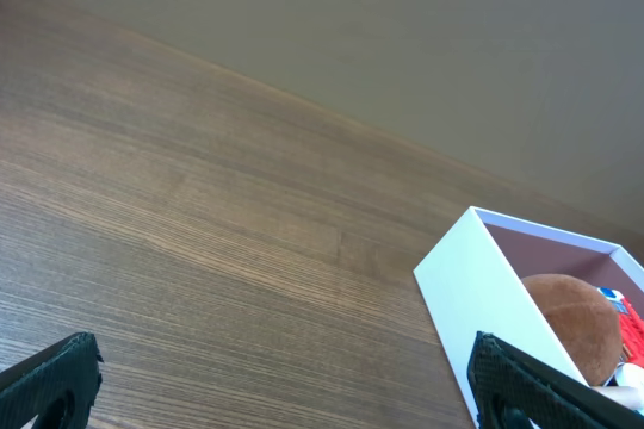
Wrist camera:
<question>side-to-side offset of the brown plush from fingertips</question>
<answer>right by 22.6 centimeters</answer>
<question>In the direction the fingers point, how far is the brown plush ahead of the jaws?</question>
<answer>16.3 centimeters</answer>
